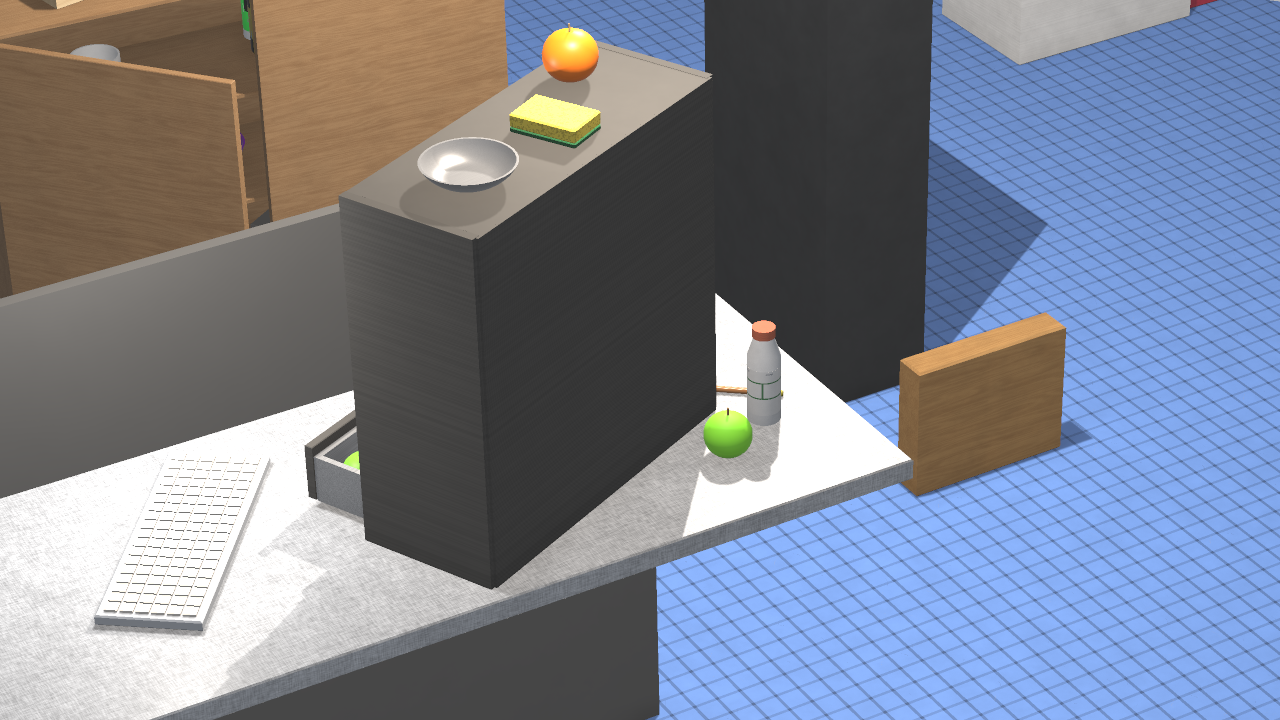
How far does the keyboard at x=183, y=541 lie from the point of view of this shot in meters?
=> 4.08 metres
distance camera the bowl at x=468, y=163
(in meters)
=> 3.90 metres
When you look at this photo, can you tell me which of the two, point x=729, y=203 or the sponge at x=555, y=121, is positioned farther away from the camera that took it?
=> point x=729, y=203
